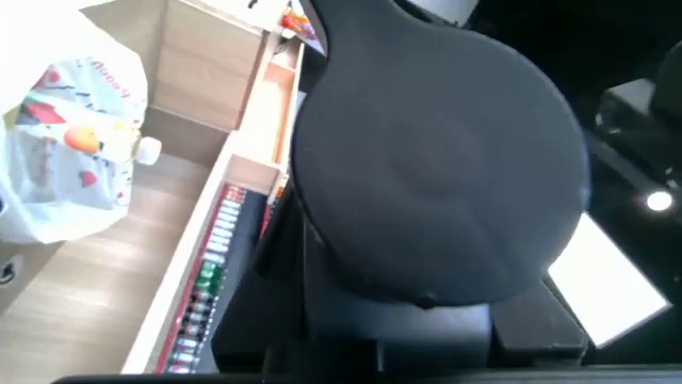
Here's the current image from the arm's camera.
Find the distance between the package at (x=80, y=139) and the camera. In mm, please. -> About 472 mm.
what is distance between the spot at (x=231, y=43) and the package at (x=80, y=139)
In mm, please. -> About 571 mm.
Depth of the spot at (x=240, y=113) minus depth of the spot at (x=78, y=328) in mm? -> About 427 mm.
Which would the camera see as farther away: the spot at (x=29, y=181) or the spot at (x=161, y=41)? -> The spot at (x=161, y=41).
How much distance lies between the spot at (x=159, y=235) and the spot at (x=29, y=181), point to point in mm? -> About 308 mm.
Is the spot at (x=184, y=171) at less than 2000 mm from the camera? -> Yes.
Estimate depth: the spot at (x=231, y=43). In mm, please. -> About 936 mm.
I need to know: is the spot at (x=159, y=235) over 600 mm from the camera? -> Yes.
